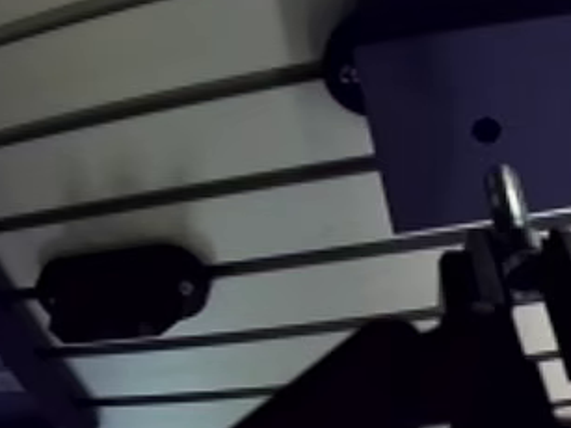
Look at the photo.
> Judging by depth only, is the spot at pixel column 430, row 73 nearer to the viewer than the spot at pixel column 229, row 265?
Yes.
> What's the camera depth reading for the spot at pixel column 17, row 213? No need to be exact. Answer in a sentence.
The spot at pixel column 17, row 213 lies at roughly 366 millimeters from the camera.
> Between the spot at pixel column 13, row 149 and the spot at pixel column 527, row 80, which is at greater depth? Answer in a sentence.
In terms of distance to the camera, between the spot at pixel column 13, row 149 and the spot at pixel column 527, row 80 the larger belongs to the spot at pixel column 13, row 149.
> Taking depth into account, what's the distance between the spot at pixel column 13, row 149 and the spot at pixel column 229, row 265? No need to be exact. Answer in a sentence.
The straight-line distance between the spot at pixel column 13, row 149 and the spot at pixel column 229, row 265 is 128 millimeters.
> i need the depth for the spot at pixel column 73, row 47
No need to be exact. Answer in a sentence.
The spot at pixel column 73, row 47 appears at a camera distance of 302 millimeters.
> Let me know the depth of the spot at pixel column 424, row 149. No need to be exact. Answer in a sentence.
The distance from the camera to the spot at pixel column 424, row 149 is 232 millimeters.
